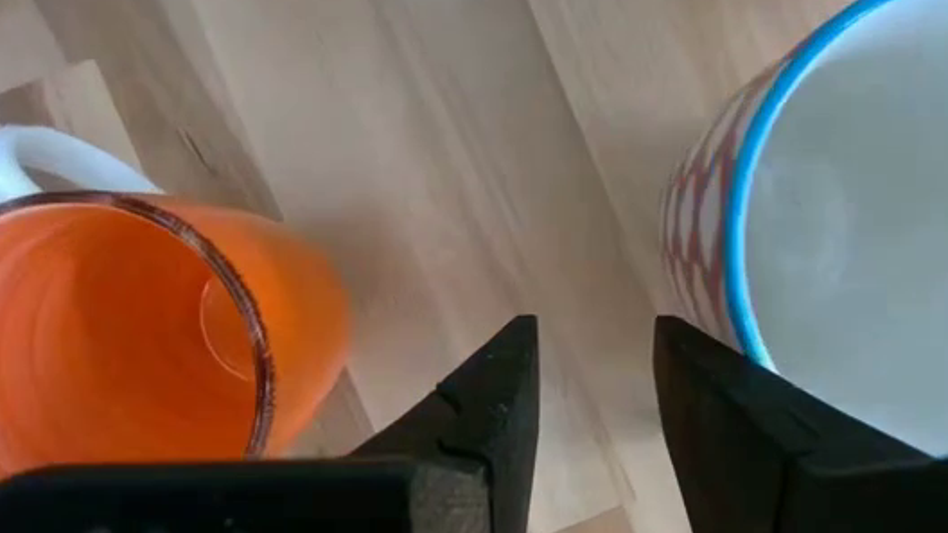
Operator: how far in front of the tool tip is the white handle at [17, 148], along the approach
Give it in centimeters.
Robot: Still 5.5 centimeters.
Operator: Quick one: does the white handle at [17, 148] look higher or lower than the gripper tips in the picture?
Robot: In the picture, the white handle at [17, 148] appears higher than the gripper tips.
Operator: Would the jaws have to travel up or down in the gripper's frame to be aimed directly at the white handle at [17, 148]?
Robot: You'd move up.
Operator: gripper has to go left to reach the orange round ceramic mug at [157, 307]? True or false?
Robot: true
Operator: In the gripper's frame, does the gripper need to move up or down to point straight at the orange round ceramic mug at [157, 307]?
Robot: Shift down.
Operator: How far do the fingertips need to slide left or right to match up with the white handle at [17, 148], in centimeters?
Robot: Looks like 15.2 centimeters left.
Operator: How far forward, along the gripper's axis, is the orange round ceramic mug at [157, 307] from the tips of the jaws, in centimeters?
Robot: 8.4 centimeters forward.
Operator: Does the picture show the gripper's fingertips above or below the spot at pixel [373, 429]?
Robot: The gripper's fingertips appear above the spot at pixel [373, 429] in the picture.
